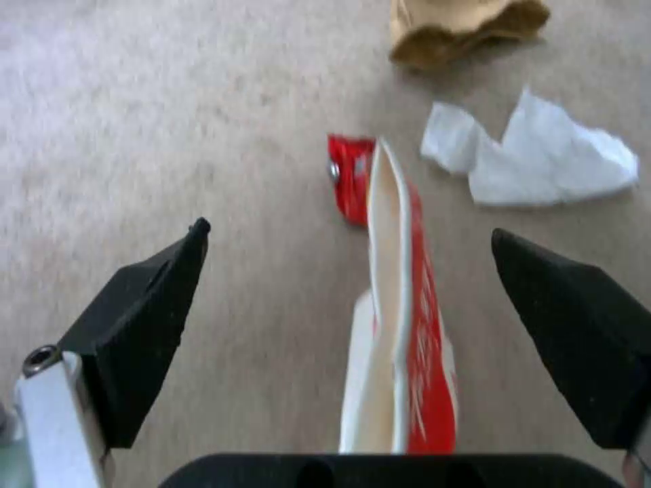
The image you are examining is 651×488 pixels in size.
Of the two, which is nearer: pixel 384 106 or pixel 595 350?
pixel 595 350

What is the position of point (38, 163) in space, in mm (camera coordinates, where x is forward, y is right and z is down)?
(291, -254, -56)

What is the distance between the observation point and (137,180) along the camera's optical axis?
0.944ft

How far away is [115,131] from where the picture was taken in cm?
31.2

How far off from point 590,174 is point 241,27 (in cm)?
35.6

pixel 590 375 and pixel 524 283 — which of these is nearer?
pixel 590 375

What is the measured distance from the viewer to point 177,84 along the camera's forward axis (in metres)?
0.34

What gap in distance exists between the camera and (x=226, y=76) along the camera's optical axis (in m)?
0.35

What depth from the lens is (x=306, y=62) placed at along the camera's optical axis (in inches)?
13.88

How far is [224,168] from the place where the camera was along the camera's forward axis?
0.29 metres

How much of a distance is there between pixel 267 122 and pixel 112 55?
0.19 metres

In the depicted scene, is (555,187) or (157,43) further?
(157,43)

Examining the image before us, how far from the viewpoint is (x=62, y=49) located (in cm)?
36.0

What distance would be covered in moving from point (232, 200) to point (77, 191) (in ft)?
0.44

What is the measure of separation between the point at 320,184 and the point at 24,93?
1.018 feet

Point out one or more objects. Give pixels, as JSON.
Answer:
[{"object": "small red scrap", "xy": [348, 175]}]

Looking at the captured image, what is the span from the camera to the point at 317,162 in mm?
294

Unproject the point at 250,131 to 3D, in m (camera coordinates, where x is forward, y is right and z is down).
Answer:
(0.313, -0.071, -0.082)
